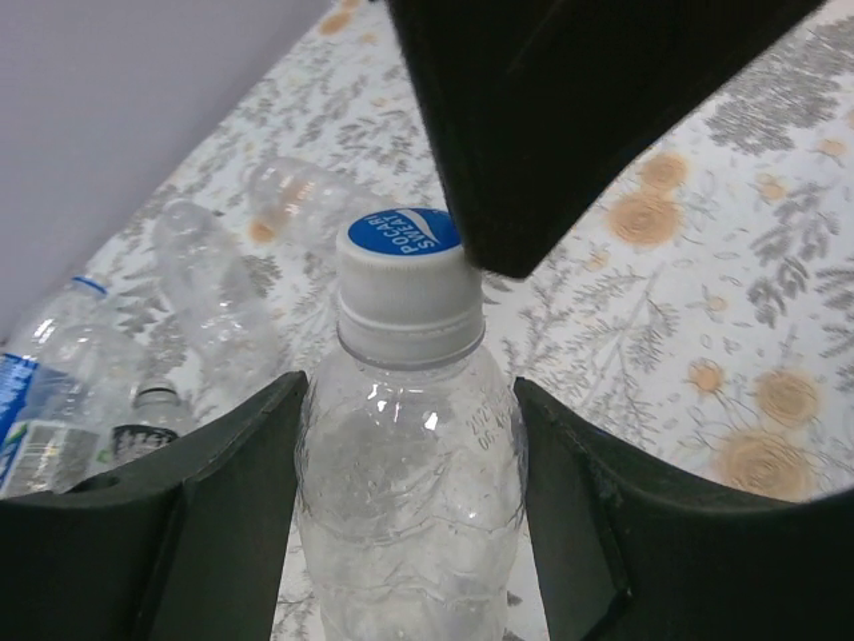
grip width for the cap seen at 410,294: 2.7cm
